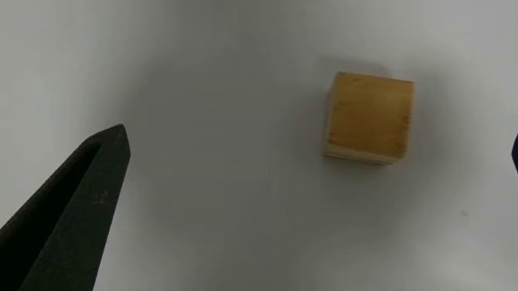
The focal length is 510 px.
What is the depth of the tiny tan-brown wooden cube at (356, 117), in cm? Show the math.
Real size ~ 2.9 cm
Edges: (327, 113), (409, 124)
Size in the image = sqrt((409 - 327)**2 + (124 - 113)**2) = 83 px
Depth = focal length * real size / size in the image = 510 * 2.9 / 83 = 17.8 cm
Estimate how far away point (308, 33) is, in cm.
21.2
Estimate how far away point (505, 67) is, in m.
0.212
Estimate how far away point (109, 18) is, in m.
0.204
